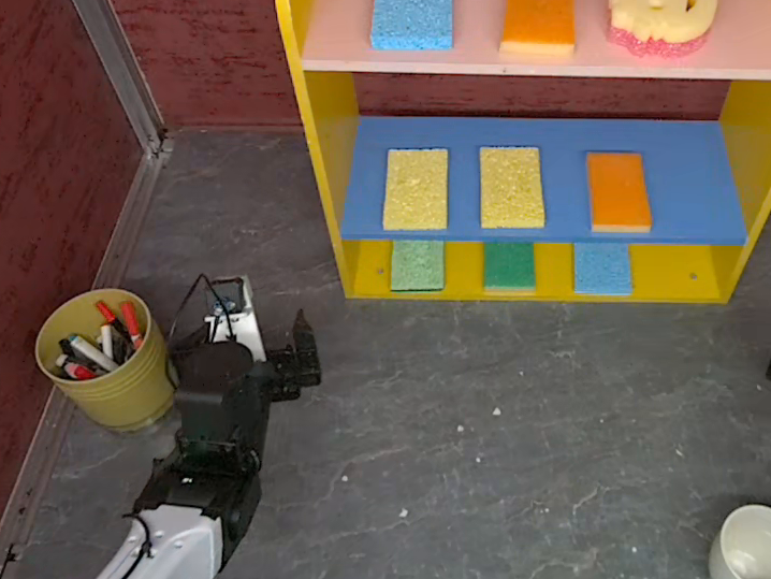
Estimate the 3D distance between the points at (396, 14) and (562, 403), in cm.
50.4
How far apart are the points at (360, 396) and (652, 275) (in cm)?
41.7
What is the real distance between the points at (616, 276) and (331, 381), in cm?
39.4
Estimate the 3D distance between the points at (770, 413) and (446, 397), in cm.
39.6
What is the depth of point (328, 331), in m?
1.01
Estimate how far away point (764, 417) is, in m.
0.94
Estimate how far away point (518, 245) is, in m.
1.06
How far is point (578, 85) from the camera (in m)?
1.21
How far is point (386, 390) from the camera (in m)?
0.96
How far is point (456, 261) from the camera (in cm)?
105.0
